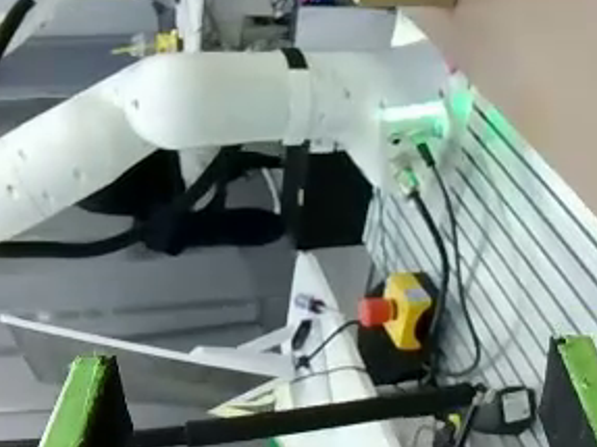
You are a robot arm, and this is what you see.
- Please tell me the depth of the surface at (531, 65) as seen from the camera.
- ~51.3 cm
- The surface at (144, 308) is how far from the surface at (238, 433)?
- ~352.5 cm
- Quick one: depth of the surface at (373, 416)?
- ~66.3 cm
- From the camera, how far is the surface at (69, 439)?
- ~11.9 cm
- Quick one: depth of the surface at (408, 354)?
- ~100.4 cm
